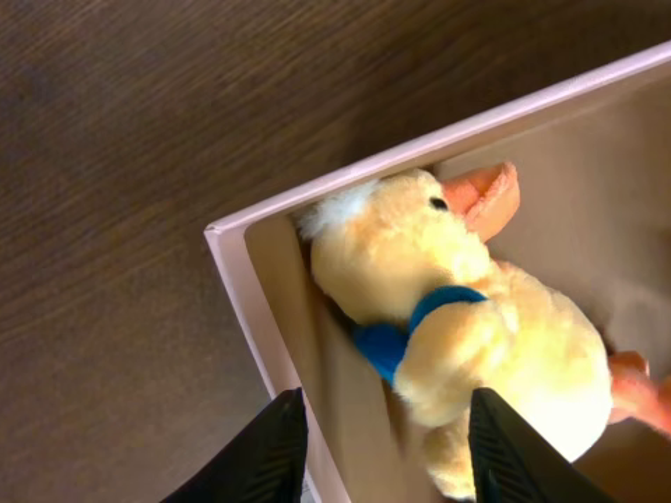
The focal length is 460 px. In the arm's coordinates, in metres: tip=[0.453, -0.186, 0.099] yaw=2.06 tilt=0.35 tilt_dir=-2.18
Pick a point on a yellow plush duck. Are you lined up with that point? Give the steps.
Yellow plush duck: pixel (469, 327)
Going straight down, the gripper lands at: (400, 375)
Offset right in the image ≈ 0.016 m
Offset up in the image ≈ 0.013 m
Image right, in the arm's axes = (cos(yaw), sin(yaw)) = (cos(2.06), sin(2.06)) = (-0.470, 0.883)
Image up, in the arm's axes = (-sin(yaw), cos(yaw)) = (-0.883, -0.470)
Move = offset right × image right + offset up × image up = 0.016 × (-0.470, 0.883) + 0.013 × (-0.883, -0.470) = (-0.019, 0.008) m
Goal = tip + move = (0.453, -0.186) + (-0.019, 0.008) = (0.434, -0.178) m
Length of the move = √((-0.019)² + 0.008²) = 0.021 m
Lined up (within 0.02 m)? 0.021 ≥ 0.02, so no
